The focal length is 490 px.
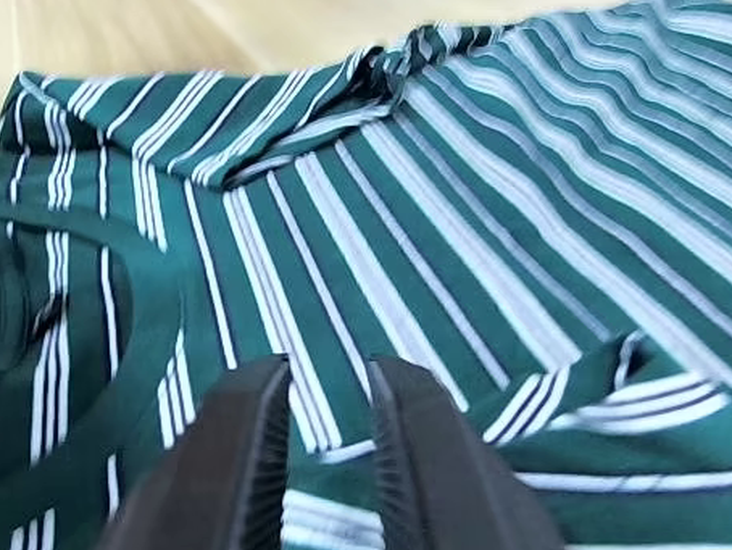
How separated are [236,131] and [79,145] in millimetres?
86

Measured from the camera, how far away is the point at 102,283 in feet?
0.592

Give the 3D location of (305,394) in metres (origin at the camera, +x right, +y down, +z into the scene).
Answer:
(-0.019, 0.037, 0.148)

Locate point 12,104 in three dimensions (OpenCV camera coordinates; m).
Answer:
(-0.194, -0.094, 0.266)

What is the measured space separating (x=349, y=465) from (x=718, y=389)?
0.102m

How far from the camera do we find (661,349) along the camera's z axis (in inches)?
5.97

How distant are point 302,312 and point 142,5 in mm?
379

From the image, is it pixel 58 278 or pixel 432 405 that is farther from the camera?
pixel 58 278

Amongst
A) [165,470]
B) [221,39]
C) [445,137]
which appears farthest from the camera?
[221,39]

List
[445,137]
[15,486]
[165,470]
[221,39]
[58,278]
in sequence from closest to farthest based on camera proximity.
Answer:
[165,470] → [15,486] → [58,278] → [445,137] → [221,39]

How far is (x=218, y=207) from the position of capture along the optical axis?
217mm

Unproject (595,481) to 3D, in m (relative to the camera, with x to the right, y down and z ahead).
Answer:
(0.057, 0.052, 0.123)

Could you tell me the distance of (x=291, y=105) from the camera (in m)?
0.260

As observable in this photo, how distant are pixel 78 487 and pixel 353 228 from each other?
132 mm

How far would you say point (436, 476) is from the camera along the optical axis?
63mm

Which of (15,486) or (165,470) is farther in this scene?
(15,486)

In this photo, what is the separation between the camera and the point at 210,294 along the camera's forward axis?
0.179m

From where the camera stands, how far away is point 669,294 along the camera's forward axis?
16.7 cm

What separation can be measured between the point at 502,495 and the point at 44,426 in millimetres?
141

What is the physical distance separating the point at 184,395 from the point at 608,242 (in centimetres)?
15.7

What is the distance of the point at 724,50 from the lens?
26.5cm

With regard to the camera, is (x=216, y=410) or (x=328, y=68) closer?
(x=216, y=410)

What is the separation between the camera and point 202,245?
199 millimetres
